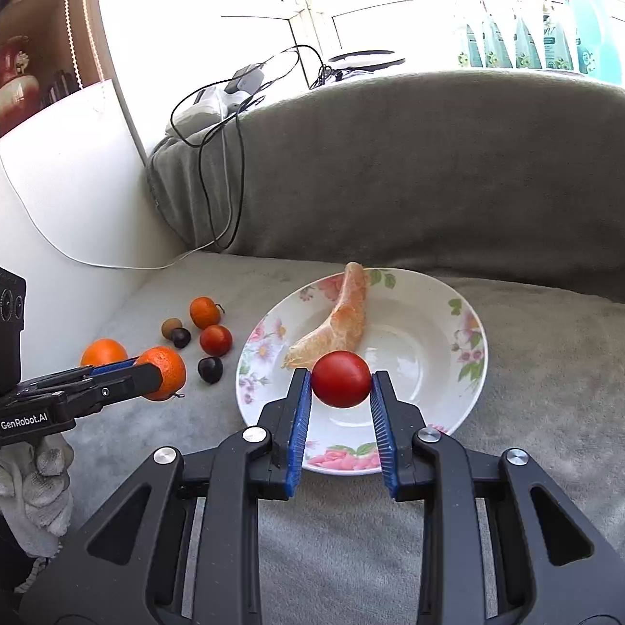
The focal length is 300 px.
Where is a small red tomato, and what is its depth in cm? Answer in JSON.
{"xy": [339, 374], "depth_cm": 11.3}
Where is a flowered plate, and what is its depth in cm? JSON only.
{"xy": [425, 335], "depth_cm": 22.1}
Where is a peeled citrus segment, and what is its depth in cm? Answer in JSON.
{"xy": [342, 331], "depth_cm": 21.9}
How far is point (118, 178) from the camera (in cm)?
37.7
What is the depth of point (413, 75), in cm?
18.8
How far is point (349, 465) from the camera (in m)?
0.143
